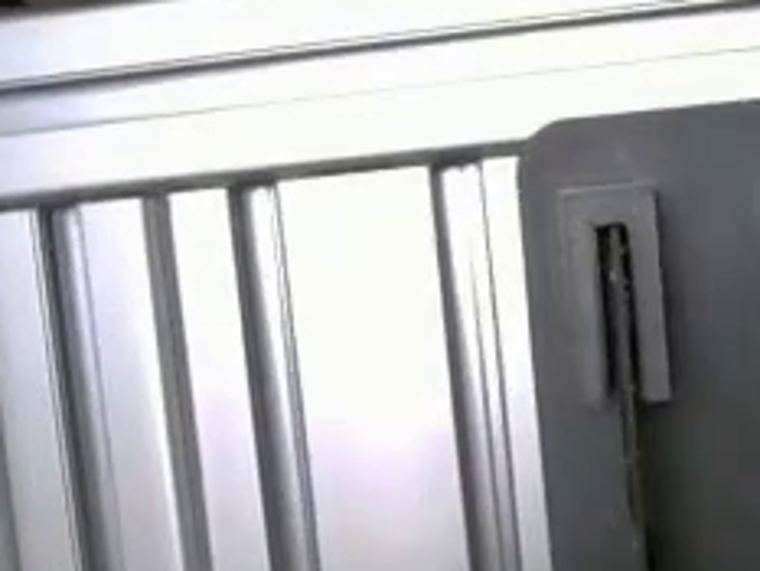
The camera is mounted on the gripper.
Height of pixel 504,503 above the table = 0.0 in
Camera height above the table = 9.7 in
